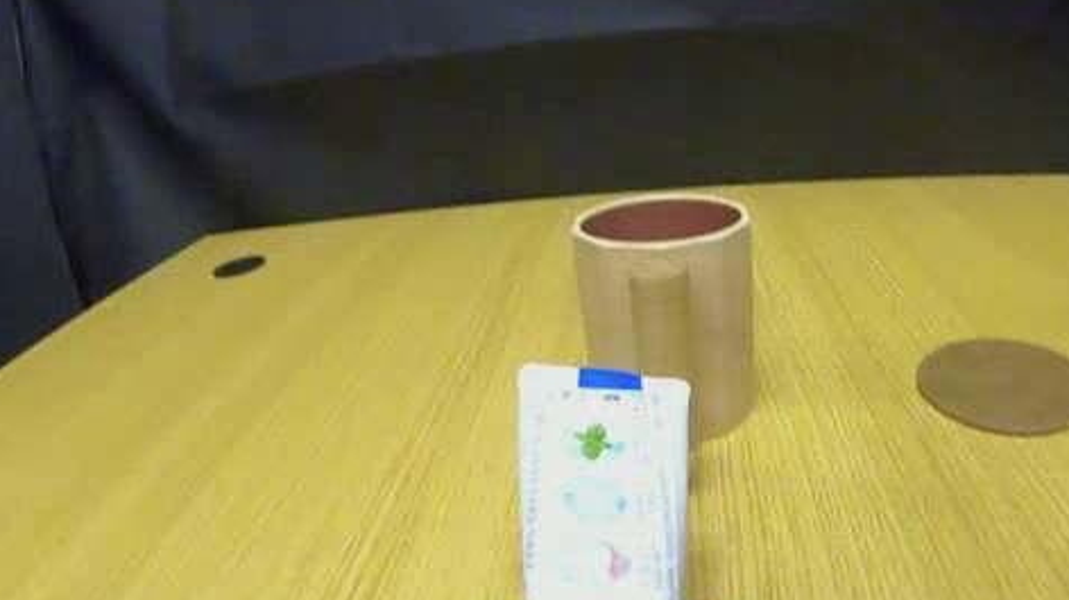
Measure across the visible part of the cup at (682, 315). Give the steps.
Actual size ≈ 6.6 cm
Edges: (582, 320), (754, 313)
Apparent size = √((754 - 582)² + (320 - 313)²) = 172 px
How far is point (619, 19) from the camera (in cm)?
59.2
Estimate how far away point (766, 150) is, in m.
0.639
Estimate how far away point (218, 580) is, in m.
0.224
